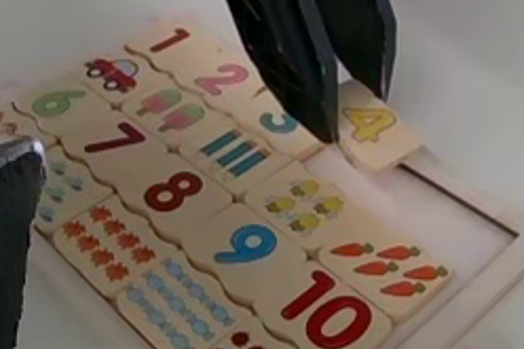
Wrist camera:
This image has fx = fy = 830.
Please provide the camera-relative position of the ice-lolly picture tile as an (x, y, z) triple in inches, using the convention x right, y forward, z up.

(-0.9, 9.9, -2.3)

